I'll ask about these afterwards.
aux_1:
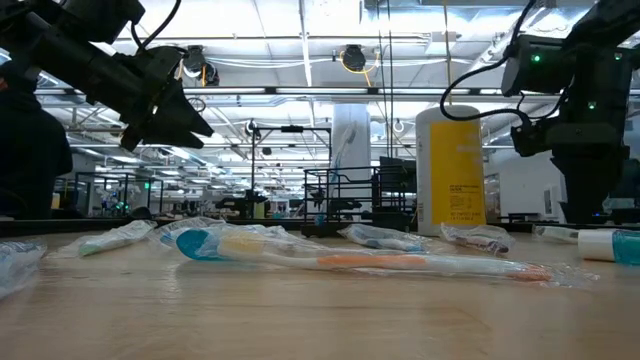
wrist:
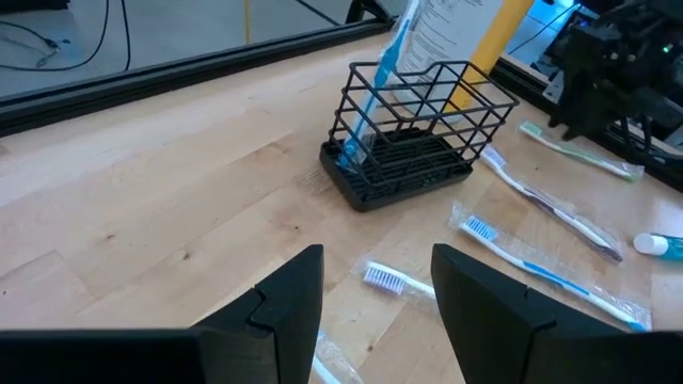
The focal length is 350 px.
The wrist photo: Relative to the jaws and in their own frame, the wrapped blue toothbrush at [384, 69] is 0.021 m to the right, 0.056 m up and 0.198 m forward.
